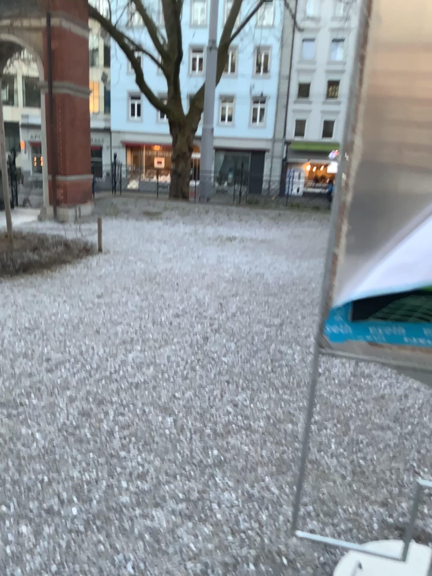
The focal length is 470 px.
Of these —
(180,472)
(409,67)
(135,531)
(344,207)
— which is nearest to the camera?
(409,67)

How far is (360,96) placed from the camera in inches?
51.2

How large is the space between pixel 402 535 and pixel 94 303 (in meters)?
3.72

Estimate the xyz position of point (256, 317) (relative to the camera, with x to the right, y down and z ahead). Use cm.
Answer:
(42, 36, 478)

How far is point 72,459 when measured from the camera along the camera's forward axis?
2.42m

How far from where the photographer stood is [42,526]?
197 centimetres

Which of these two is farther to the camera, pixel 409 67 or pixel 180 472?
pixel 180 472

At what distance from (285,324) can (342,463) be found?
2.17 metres

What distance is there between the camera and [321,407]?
121 inches

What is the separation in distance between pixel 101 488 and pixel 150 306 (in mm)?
2862

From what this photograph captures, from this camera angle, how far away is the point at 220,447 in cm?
259

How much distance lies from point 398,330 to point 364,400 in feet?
6.39

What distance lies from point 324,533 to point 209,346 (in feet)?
6.85

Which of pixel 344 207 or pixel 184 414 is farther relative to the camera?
pixel 184 414

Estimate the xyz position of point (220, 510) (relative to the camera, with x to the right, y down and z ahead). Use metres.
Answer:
(0.02, 1.03, 2.12)

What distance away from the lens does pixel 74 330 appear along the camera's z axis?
4.23 m

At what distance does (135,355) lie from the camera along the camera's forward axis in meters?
3.74

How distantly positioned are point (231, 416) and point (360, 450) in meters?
0.77

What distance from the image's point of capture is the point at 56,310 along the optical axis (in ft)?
15.6

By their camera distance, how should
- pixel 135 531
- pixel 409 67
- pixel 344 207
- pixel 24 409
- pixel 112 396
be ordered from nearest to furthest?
pixel 409 67
pixel 344 207
pixel 135 531
pixel 24 409
pixel 112 396

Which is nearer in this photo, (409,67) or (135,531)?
(409,67)

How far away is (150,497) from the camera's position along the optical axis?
2.18 m

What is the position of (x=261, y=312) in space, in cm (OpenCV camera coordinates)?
(48, 32, 491)
